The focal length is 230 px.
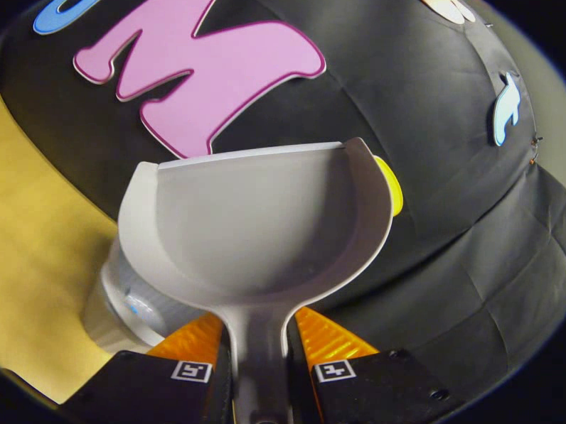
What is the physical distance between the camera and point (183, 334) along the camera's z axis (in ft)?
0.294

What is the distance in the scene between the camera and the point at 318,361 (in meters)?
0.073

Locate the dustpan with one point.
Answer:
(256,228)

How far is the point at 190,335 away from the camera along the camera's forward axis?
0.294 ft

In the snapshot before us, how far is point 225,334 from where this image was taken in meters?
0.095

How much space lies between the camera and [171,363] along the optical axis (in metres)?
0.059

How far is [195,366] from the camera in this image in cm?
6.0

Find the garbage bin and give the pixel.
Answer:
(114, 313)

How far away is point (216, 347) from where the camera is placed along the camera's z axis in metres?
0.082

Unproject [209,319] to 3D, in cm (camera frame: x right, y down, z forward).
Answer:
(-3.9, 6.9, 10.9)

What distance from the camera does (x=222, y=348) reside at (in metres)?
0.083
